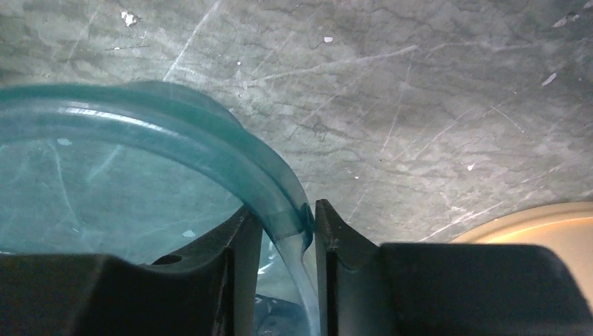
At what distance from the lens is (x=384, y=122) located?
18.6cm

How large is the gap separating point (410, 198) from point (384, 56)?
112 millimetres

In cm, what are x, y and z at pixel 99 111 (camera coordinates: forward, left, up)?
(9.3, 6.2, 1.7)

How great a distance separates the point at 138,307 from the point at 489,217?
268 mm

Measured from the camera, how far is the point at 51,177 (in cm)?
20.5

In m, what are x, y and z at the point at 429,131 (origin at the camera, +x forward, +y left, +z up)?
(0.191, -0.080, 0.022)

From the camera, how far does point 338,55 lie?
0.16 meters

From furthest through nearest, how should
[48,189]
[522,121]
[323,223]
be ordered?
[48,189] → [522,121] → [323,223]

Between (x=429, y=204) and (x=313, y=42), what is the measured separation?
5.92 inches

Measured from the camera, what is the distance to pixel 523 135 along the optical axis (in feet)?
0.64

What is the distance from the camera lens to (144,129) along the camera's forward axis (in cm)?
9.7

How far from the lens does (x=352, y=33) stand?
153 mm

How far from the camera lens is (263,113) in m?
0.18

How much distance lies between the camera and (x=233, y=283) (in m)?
0.08

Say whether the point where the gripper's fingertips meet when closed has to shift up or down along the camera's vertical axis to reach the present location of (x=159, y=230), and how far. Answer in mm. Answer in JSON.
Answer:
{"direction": "down", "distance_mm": 33}

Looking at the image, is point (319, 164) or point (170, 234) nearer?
point (319, 164)

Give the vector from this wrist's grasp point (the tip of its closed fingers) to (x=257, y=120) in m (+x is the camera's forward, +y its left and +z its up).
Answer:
(0.034, 0.021, 0.046)

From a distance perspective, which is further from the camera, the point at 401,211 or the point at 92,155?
the point at 401,211

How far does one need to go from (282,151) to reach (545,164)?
0.18m

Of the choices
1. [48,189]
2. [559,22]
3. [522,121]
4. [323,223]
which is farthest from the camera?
[48,189]

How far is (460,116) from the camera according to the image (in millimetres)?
184

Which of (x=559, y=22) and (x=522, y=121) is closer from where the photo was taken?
(x=559, y=22)

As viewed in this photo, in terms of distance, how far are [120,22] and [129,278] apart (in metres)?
0.15

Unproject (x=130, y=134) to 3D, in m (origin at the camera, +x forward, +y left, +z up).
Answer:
(0.097, 0.055, 0.010)

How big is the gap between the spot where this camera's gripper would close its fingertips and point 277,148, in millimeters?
56

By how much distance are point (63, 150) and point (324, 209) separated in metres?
0.18

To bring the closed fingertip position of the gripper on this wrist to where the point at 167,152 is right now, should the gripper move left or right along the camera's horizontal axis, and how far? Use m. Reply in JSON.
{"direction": "left", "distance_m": 0.040}
